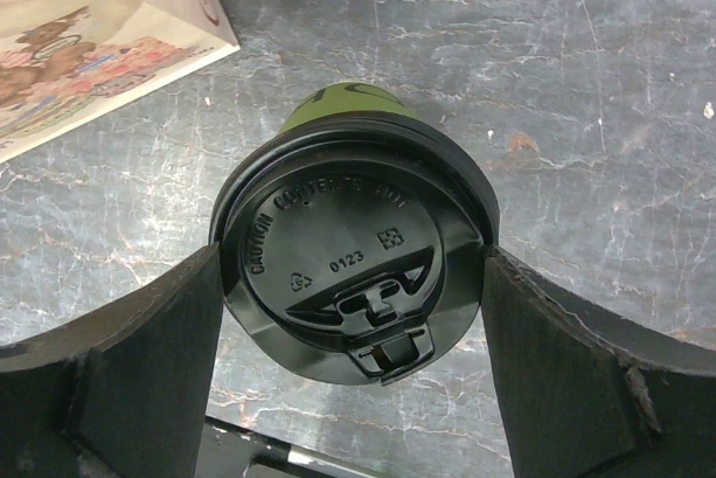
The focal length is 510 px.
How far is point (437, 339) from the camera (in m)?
0.151
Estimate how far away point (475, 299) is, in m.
0.146
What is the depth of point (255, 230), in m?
0.139
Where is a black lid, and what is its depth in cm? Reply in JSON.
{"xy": [355, 215], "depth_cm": 13.8}
